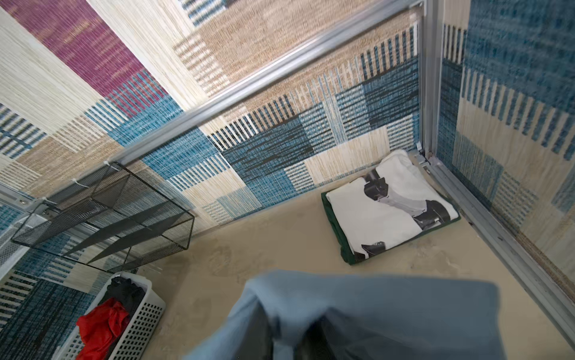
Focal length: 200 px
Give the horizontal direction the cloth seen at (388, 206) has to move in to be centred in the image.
left
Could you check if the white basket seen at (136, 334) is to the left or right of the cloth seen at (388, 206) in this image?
left
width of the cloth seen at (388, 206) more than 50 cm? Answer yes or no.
No.
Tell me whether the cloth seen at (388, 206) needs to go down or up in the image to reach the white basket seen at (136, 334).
down
